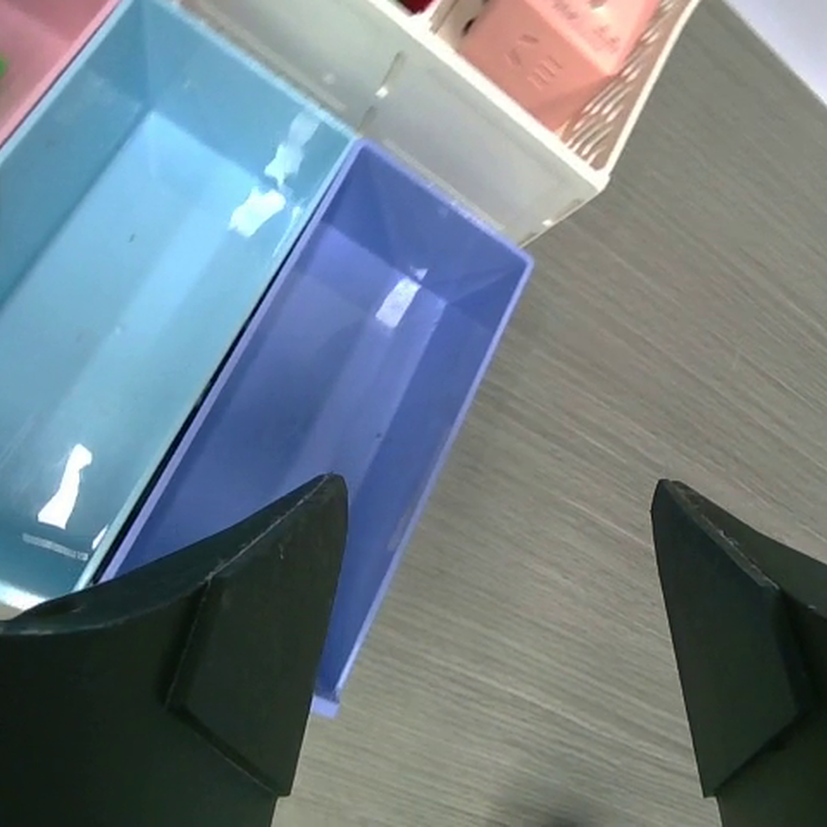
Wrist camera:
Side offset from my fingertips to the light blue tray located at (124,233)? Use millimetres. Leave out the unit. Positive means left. 140
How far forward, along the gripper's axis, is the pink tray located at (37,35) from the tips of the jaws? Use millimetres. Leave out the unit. 177
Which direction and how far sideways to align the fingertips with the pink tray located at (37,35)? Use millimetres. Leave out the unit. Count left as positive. 169
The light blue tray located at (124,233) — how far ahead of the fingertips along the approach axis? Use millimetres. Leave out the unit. 127
